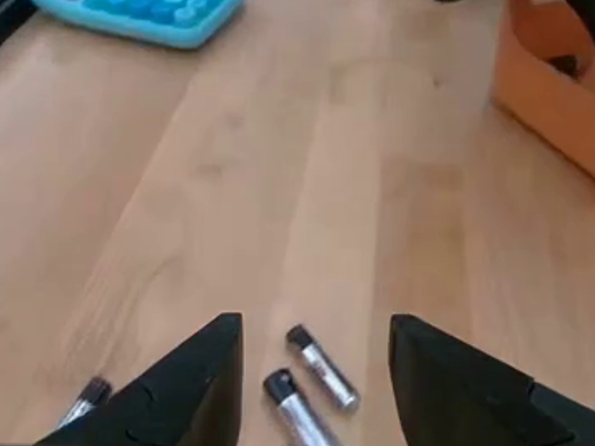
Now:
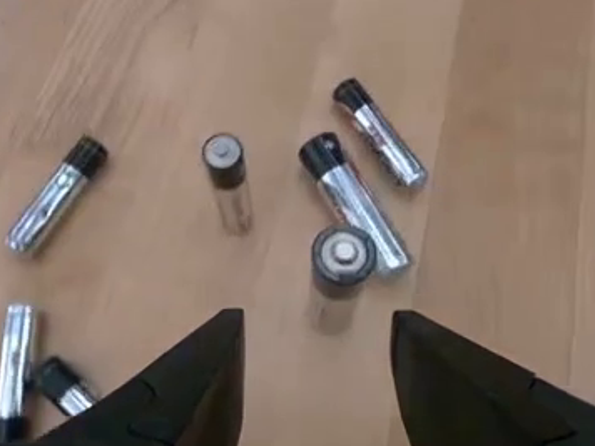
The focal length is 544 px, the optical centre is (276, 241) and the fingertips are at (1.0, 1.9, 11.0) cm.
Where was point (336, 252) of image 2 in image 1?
out of view
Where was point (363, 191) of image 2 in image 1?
[312, 414]
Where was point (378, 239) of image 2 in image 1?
out of view
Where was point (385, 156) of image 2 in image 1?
[327, 384]
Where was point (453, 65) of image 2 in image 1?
[373, 311]
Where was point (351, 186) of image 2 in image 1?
[303, 410]
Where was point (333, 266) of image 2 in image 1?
out of view
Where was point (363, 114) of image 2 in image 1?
[309, 351]
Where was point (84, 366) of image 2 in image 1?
out of view
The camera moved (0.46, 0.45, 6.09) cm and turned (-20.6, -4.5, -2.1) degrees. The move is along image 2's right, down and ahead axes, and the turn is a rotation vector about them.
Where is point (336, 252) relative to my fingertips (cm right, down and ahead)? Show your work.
Match in image 1: out of view, so can't triangulate
Depth ≈ 11.7 cm
Right of the camera = (x - centre x) × depth / focal length = (336 - 276) × 11.7 / 544 = 1.3 cm
Down from the camera = (y - centre y) × depth / focal length = (252 - 241) × 11.7 / 544 = 0.2 cm
From the fingertips = (right, down, depth) - fingertips = (1.3, 0.2, 11.7) - (1.0, 1.9, 11.0) = (0.3, -1.7, 0.7) cm
Between the fingers? maybe
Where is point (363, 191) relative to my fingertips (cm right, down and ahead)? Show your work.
Match in image 1: (312, 414)
Lens distortion: small, but the shift is too small to rely on once the turn is undone
Depth ≈ 16.5 cm
Right of the camera = (x - centre x) × depth / focal length = (363 - 276) × 16.5 / 544 = 2.6 cm
Down from the camera = (y - centre y) × depth / focal length = (191 - 241) × 16.5 / 544 = -1.5 cm
From the fingertips = (right, down, depth) - fingertips = (2.6, -1.5, 16.5) - (1.0, 1.9, 11.0) = (1.6, -3.4, 5.5) cm
Between the fingers? no
